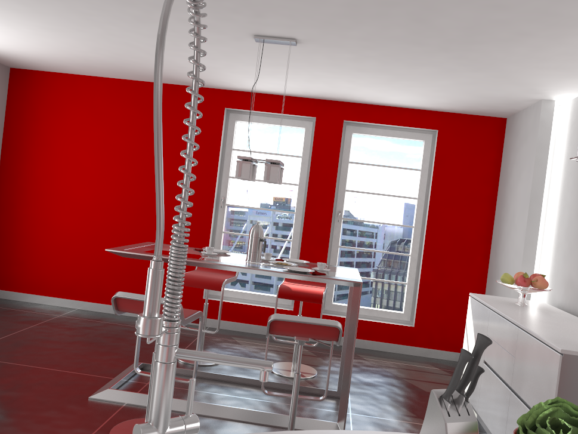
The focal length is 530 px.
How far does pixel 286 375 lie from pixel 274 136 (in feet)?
8.66

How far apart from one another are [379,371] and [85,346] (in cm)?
264

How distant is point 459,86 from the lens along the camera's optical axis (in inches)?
177

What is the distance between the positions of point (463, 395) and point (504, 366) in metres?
2.52

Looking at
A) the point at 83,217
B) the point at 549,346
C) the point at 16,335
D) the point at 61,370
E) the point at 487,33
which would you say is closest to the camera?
the point at 549,346

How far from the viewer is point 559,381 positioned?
262 cm

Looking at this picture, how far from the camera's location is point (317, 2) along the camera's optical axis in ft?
9.91

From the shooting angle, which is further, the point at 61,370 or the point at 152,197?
the point at 152,197

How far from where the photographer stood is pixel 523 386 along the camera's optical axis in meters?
3.04

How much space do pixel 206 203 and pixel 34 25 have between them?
2.39 metres

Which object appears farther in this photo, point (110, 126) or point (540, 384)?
point (110, 126)

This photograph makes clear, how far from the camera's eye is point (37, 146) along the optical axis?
5.97 meters

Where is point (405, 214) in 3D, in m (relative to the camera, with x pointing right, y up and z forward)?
(1.27, 0.03, 5.74)

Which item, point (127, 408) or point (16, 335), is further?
point (16, 335)

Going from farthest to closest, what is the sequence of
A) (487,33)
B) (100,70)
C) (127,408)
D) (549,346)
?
(100,70), (127,408), (487,33), (549,346)

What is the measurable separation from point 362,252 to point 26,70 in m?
4.28

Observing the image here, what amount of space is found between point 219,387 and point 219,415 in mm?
557

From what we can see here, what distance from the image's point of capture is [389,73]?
4342mm

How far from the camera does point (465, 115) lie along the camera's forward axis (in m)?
5.55

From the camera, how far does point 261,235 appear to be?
376cm

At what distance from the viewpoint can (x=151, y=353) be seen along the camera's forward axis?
4.64 meters

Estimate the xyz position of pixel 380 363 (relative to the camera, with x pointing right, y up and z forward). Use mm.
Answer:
(889, -1429, 5154)

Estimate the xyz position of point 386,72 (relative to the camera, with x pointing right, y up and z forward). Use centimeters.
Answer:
(80, 118, 431)
